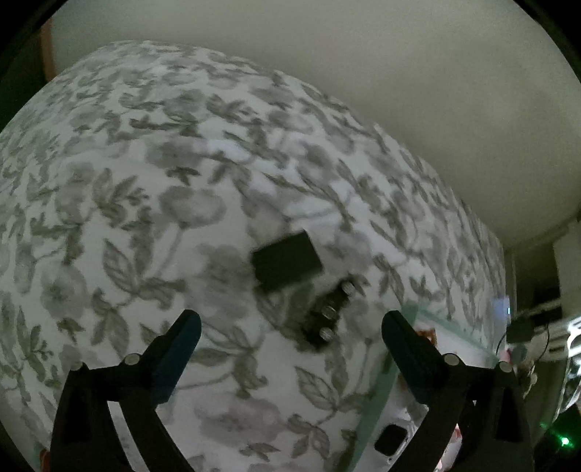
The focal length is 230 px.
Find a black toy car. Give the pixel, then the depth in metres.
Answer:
(328, 314), 0.175 metres

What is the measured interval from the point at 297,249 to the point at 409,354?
13.0cm

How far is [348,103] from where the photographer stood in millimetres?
384

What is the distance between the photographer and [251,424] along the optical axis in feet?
0.470

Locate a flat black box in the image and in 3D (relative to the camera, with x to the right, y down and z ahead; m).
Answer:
(287, 263), at (-0.002, 0.023, 0.184)

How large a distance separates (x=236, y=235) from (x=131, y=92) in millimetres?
312

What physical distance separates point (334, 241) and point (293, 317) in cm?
9.1

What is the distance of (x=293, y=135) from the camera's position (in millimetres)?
283

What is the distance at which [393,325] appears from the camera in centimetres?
9.2

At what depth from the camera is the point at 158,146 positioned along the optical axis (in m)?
0.209

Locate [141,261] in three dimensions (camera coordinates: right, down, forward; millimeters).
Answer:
(-135, 21, 170)

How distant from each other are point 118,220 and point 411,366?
0.252 m

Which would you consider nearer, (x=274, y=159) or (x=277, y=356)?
(x=277, y=356)

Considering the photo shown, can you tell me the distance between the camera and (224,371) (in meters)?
0.158

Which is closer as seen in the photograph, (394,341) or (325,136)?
(394,341)

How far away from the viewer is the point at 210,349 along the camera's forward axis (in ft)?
0.531

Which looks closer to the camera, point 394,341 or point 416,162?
point 394,341

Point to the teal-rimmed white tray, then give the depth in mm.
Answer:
[386,393], 164 mm

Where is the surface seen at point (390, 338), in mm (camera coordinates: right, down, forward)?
(48, 48, 92)

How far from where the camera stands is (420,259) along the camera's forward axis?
26.6 centimetres
